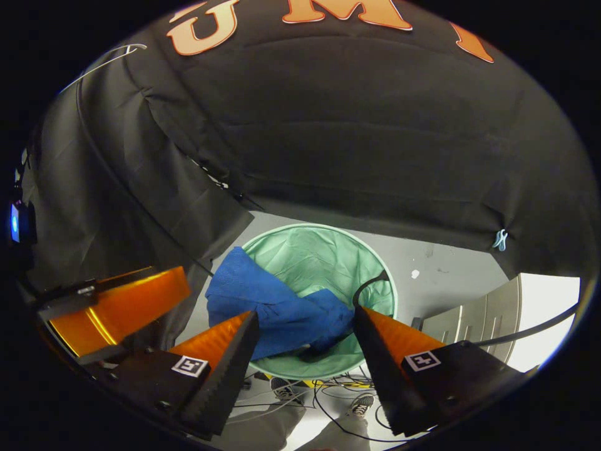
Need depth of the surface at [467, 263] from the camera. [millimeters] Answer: 804
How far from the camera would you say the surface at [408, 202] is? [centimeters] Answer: 78.5
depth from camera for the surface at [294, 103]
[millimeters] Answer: 516
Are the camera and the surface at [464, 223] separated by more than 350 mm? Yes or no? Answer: yes
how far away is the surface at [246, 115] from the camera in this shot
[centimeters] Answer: 58.0
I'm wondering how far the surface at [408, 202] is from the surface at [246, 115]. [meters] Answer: 0.760
